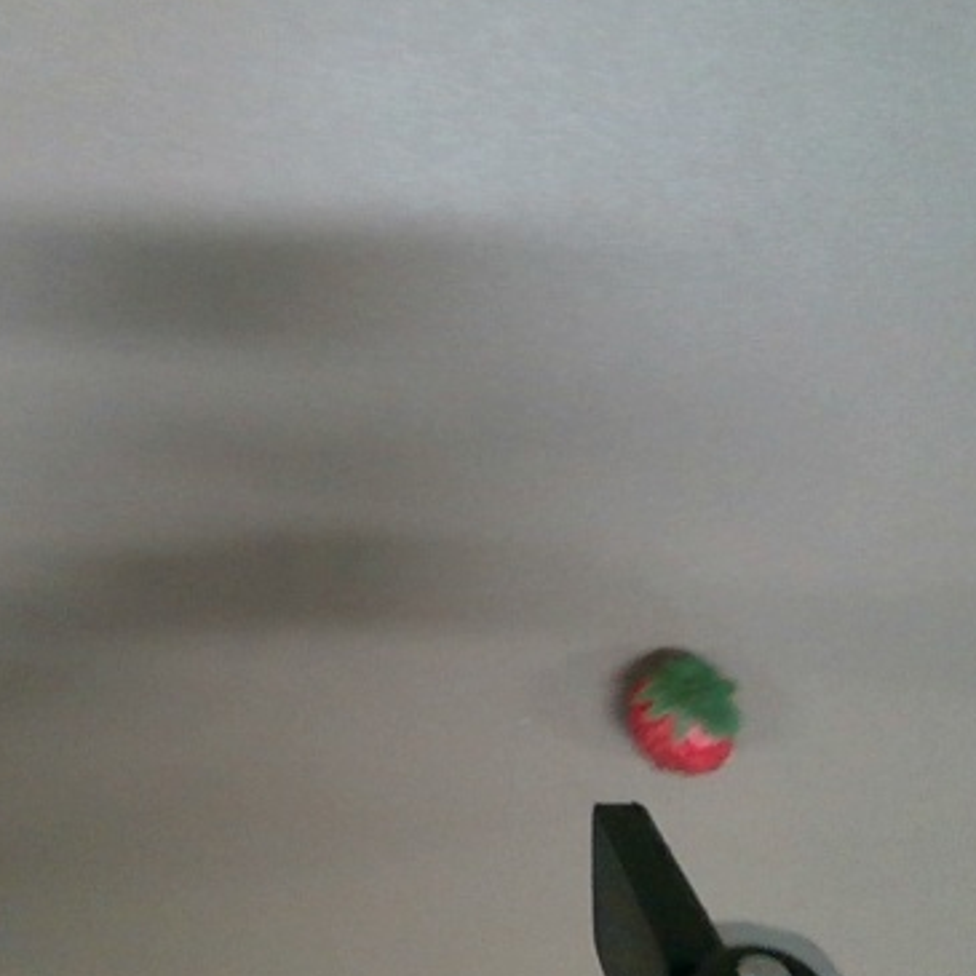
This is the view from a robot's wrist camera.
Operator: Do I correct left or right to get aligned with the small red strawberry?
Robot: Right, as far as I can tell.
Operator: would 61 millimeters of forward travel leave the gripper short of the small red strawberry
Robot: Yes
